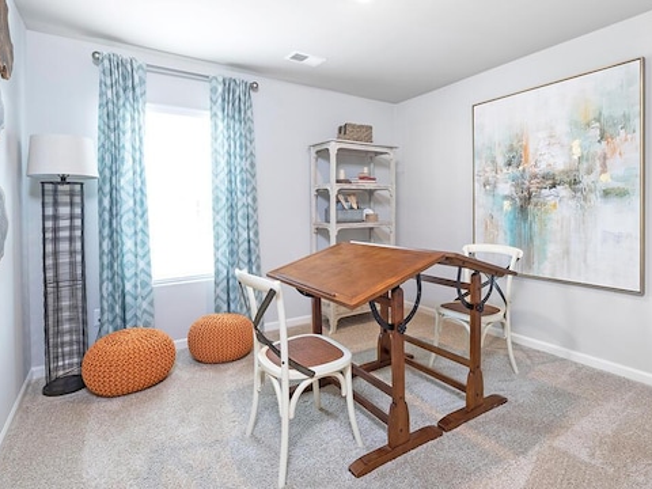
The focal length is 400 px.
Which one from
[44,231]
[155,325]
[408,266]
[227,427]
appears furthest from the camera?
[155,325]

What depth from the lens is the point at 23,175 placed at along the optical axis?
2766 millimetres

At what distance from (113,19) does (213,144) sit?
1.09m

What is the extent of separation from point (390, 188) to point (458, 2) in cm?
204

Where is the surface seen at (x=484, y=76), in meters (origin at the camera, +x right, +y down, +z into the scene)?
(1.45, -1.53, 3.56)

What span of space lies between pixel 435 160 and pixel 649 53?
6.38 ft

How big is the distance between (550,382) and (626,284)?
85cm

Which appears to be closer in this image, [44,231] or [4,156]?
[4,156]

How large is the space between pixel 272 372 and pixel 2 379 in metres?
1.47

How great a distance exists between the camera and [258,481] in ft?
5.74

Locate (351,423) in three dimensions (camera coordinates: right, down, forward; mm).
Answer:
(131, 904, 1998)

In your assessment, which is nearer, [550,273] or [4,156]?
[4,156]

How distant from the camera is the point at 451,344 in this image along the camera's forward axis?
3362mm

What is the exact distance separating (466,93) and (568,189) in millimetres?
1421

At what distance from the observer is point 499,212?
135 inches

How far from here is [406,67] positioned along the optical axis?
11.3ft

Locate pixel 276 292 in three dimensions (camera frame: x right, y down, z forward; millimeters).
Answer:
(-200, 198, 1631)

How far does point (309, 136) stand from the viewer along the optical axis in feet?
13.2

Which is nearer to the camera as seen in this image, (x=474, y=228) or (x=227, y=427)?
(x=227, y=427)

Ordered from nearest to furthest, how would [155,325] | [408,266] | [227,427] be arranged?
[408,266] → [227,427] → [155,325]

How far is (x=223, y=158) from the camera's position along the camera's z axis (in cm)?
346

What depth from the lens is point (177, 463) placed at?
1892mm

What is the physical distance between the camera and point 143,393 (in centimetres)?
263
